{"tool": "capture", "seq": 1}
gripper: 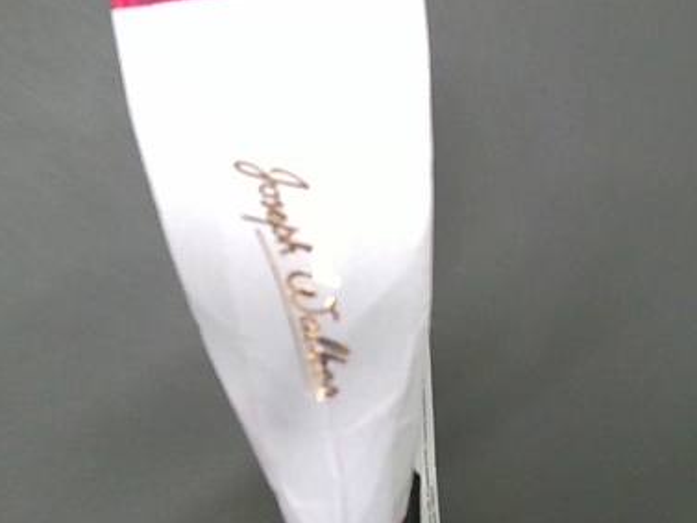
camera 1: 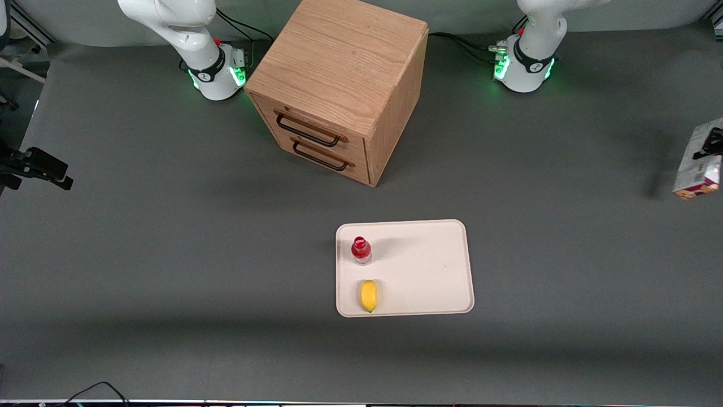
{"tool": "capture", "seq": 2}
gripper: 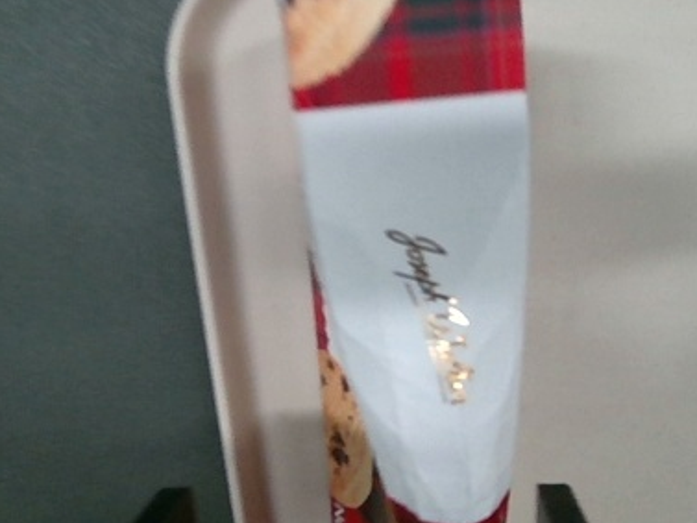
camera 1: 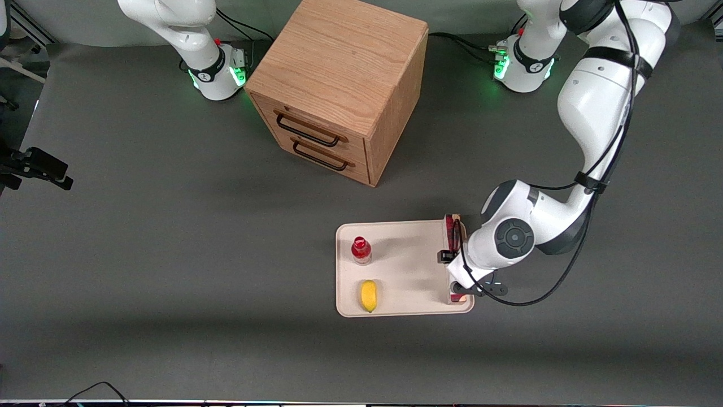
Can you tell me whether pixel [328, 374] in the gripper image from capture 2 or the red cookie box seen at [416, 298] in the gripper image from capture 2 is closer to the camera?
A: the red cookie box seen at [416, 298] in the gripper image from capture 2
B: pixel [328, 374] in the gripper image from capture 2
A
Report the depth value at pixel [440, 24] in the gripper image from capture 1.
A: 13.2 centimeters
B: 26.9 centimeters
B
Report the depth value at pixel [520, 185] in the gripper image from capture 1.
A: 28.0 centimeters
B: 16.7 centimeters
A
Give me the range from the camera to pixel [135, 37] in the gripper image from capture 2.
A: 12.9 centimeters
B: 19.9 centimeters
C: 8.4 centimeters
B
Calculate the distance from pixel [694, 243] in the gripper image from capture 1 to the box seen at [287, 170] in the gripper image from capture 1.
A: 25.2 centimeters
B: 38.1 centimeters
A
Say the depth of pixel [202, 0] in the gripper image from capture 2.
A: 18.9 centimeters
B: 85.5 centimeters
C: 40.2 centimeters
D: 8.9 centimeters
A
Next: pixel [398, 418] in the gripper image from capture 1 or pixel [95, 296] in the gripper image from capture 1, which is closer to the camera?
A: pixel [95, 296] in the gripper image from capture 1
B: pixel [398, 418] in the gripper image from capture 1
B
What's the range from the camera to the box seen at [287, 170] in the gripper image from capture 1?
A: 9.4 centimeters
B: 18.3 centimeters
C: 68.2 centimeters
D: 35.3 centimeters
A
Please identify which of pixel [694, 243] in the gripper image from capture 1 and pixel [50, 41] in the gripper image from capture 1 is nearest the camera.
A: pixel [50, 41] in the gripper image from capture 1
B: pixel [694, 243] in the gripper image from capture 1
A
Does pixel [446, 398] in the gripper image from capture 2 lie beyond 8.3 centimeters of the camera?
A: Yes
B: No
A
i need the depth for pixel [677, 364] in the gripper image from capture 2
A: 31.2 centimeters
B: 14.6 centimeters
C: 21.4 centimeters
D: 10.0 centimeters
C
